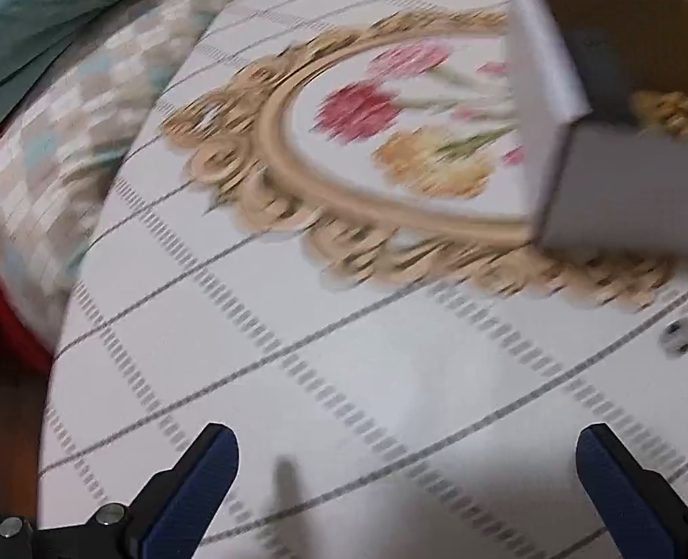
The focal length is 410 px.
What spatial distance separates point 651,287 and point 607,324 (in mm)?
28

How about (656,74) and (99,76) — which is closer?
(656,74)

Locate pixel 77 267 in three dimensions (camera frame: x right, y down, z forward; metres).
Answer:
(-0.189, -0.011, 0.247)

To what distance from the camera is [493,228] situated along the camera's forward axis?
0.526ft

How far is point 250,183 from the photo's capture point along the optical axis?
20.3 cm

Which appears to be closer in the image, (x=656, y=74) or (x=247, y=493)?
(x=247, y=493)

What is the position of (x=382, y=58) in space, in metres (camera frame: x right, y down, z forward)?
(0.019, -0.135, 0.225)

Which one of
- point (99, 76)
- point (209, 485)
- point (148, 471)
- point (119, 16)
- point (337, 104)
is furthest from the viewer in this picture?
point (119, 16)

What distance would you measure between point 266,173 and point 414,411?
0.444 ft

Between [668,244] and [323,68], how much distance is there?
21.3cm

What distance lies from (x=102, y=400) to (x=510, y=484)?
18.4cm

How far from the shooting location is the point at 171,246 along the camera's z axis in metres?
0.198

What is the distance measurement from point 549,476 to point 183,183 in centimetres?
22.5

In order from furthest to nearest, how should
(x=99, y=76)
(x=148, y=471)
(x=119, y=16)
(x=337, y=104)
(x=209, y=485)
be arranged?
(x=119, y=16), (x=99, y=76), (x=337, y=104), (x=148, y=471), (x=209, y=485)

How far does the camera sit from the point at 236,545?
13.1cm

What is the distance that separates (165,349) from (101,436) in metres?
0.057

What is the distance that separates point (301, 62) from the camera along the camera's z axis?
9.52 inches

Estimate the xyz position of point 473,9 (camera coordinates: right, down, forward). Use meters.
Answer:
(0.083, -0.194, 0.237)

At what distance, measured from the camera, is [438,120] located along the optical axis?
0.193 meters

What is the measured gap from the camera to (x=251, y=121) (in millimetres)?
225

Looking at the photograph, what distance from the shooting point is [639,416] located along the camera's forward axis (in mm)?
115

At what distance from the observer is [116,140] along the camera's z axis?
0.279 metres

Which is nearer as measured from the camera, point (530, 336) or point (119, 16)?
point (530, 336)
